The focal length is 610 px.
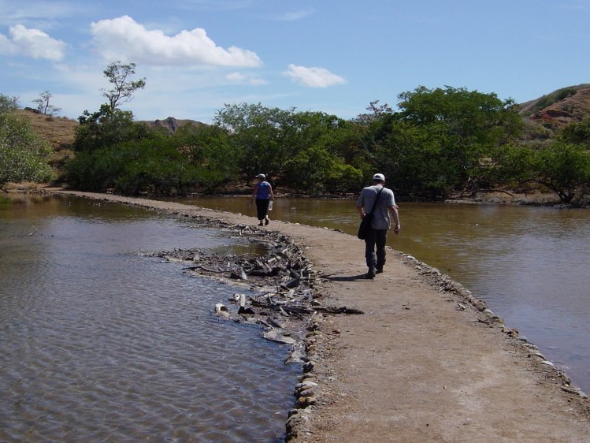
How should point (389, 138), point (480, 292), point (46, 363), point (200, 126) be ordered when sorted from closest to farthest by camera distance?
1. point (46, 363)
2. point (480, 292)
3. point (389, 138)
4. point (200, 126)

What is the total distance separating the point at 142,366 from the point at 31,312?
126 inches

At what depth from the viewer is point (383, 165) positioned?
42.6 m

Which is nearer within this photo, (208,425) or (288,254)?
(208,425)

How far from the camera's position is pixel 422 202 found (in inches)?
1532

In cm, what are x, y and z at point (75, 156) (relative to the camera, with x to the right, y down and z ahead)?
(-2009, -594, 5570)

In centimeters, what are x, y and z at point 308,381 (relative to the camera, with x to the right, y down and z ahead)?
(13, 157, 596)

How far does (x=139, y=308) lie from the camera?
942 centimetres

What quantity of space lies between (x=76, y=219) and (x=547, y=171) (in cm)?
2548

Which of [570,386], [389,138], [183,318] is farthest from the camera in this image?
[389,138]

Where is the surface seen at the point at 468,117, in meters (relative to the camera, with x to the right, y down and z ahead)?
(12.46, -7.45, 43.77)

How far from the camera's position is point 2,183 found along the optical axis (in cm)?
2507

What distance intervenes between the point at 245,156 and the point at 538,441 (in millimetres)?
43956

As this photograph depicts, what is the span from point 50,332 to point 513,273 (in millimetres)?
9039

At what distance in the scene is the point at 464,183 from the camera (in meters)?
41.3

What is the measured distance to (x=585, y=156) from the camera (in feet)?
109

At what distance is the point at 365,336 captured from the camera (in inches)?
291

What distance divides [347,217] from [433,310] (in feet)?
60.5

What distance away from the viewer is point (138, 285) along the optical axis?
11143 millimetres

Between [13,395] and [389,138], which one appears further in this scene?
[389,138]

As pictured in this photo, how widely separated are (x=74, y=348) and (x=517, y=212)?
87.5 feet

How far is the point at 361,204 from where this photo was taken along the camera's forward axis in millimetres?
10851

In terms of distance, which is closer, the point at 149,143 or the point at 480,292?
the point at 480,292
